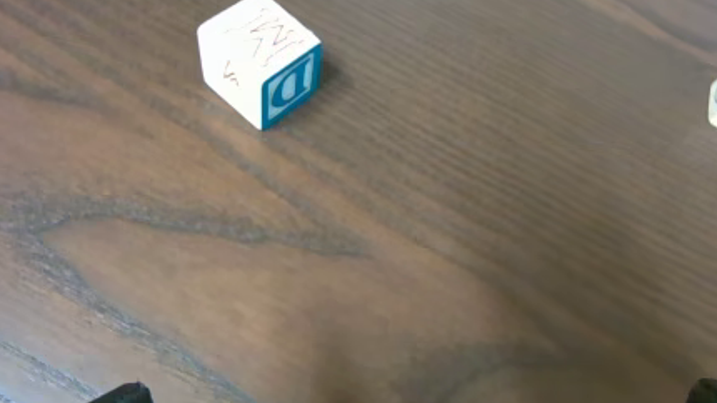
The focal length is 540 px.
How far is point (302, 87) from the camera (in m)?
0.199
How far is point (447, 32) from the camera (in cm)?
24.5
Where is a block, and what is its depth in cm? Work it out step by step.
Position in the image: (259, 50)
Opposite edges: (216, 15), (303, 102)
Apparent span = √((303 - 216)² + (102 - 15)²) = 123 px
Real span ≈ 4.2 cm
Distance from the camera = focal length · real span / apparent span = 540 · 4.2 / 123 = 18.4 cm
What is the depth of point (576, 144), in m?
0.237
